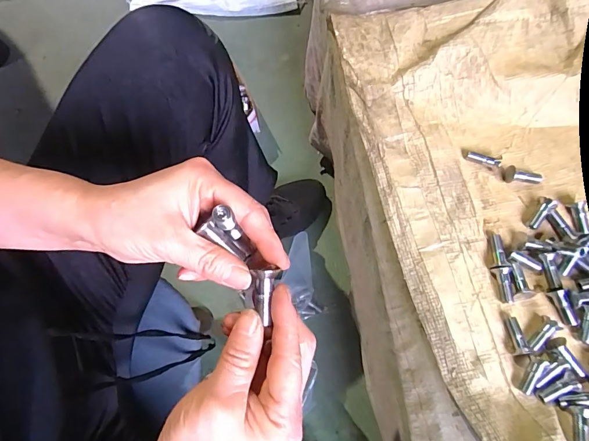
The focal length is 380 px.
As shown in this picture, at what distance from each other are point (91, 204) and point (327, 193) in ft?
1.868

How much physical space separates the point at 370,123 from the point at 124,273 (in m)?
0.314

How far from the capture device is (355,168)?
0.458 m

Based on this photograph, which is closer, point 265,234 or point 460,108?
point 265,234

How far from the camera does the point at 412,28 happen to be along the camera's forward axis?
17.83 inches

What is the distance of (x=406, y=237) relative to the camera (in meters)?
0.386

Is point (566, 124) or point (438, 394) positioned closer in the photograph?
point (438, 394)

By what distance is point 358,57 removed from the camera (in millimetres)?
446

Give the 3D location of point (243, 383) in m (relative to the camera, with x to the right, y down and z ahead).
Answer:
(-0.028, 0.090, 0.208)

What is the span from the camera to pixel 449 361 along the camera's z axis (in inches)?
13.55

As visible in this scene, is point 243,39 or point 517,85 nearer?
point 517,85

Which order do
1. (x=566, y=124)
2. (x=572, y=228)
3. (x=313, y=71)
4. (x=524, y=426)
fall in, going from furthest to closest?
(x=313, y=71) > (x=566, y=124) > (x=572, y=228) > (x=524, y=426)

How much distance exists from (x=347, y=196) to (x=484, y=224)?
0.192m

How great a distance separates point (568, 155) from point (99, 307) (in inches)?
21.37

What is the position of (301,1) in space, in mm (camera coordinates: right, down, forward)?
(17, -519, 895)

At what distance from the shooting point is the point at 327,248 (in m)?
0.707

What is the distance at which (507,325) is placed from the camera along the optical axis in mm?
369

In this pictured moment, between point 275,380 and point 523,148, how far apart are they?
0.394m

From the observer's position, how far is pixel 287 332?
0.706 ft

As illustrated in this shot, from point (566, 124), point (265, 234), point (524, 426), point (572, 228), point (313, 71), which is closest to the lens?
point (265, 234)

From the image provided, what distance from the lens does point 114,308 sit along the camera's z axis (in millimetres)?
404

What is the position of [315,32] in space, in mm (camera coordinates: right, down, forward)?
(32, -294, 589)

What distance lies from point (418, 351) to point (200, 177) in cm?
27.8
